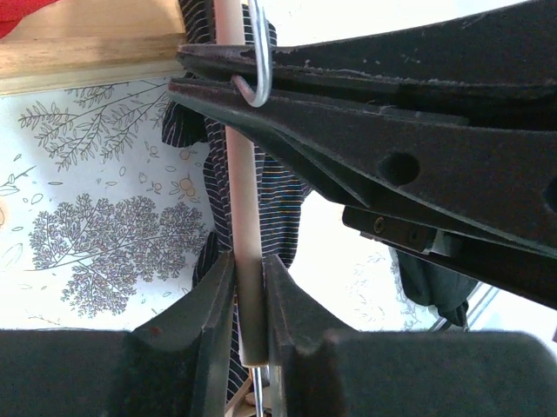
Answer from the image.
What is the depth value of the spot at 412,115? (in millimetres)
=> 91 mm.
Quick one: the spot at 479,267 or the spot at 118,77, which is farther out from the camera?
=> The spot at 118,77.
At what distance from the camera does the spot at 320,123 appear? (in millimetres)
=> 99 mm.
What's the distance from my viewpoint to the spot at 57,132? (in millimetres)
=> 242 mm.
